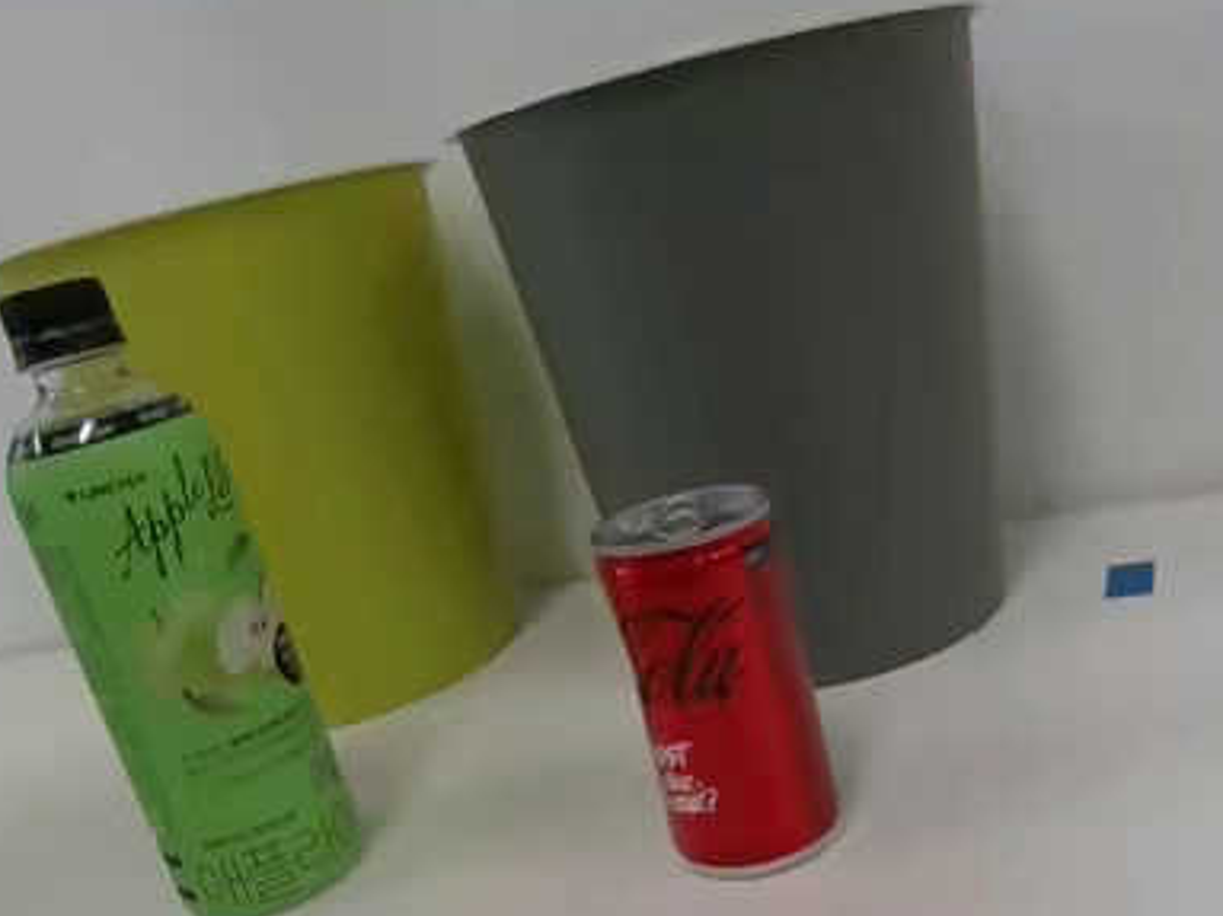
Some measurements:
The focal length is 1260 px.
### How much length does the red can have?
11.3cm

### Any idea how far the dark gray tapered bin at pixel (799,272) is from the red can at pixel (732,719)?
16.6cm

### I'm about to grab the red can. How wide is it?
4.7cm

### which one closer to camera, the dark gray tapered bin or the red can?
the red can

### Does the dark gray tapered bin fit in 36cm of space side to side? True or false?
true

